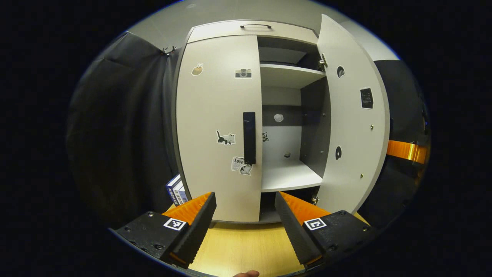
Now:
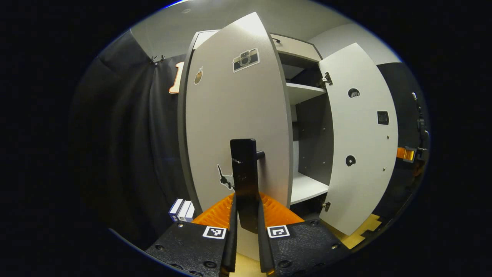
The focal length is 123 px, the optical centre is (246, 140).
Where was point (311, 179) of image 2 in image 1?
[308, 168]
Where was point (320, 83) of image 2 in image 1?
[319, 66]
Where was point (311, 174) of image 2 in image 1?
[309, 163]
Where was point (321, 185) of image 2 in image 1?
[315, 176]
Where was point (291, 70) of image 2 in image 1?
[293, 54]
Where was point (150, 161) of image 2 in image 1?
[161, 139]
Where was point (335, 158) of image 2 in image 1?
[330, 148]
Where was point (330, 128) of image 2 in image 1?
[328, 113]
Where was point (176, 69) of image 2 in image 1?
hidden
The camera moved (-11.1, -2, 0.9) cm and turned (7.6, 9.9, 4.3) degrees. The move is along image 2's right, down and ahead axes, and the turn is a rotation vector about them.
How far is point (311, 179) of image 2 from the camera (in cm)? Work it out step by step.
Match in image 1: (308, 168)
Lens distortion: too large to triangulate
Estimated depth ≈ 52.6 cm
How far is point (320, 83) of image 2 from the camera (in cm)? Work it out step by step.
Match in image 1: (319, 66)
Lens distortion: too large to triangulate
Estimated depth ≈ 38.2 cm
